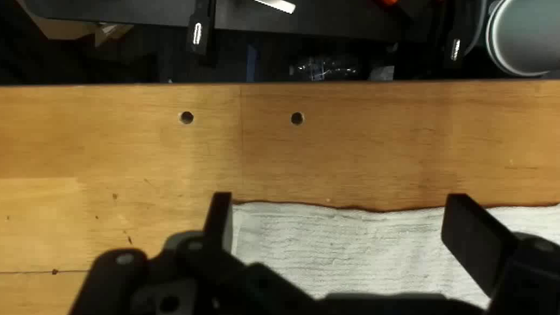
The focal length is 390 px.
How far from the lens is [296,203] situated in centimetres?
29.5

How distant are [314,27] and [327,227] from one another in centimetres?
19.2

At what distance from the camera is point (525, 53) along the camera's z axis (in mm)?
363

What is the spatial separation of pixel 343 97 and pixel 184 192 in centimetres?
13.4

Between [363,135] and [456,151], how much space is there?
0.070m

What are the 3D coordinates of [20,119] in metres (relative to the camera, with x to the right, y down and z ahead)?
(-0.182, -0.026, 0.269)

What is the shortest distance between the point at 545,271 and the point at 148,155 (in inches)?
9.53

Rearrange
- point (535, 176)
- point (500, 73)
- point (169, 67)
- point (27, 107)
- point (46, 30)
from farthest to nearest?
1. point (169, 67)
2. point (46, 30)
3. point (500, 73)
4. point (535, 176)
5. point (27, 107)

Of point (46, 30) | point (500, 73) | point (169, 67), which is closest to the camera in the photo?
point (500, 73)

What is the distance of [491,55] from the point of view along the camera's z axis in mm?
393

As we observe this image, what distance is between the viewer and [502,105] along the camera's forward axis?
28.8cm

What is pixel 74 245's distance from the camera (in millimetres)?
294

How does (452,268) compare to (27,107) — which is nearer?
(27,107)

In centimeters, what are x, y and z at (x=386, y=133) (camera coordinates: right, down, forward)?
(7.6, -1.8, 28.8)

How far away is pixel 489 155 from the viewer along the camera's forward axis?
0.296 meters

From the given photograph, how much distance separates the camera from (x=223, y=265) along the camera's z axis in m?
0.104

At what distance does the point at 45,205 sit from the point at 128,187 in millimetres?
63

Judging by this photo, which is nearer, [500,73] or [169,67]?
[500,73]

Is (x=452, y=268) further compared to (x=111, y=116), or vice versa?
(x=452, y=268)

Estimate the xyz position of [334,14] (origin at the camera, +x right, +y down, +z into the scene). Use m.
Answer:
(0.051, -0.135, 0.373)

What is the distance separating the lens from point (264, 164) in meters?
0.287

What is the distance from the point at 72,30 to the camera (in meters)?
0.768

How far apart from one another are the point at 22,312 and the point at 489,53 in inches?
18.61
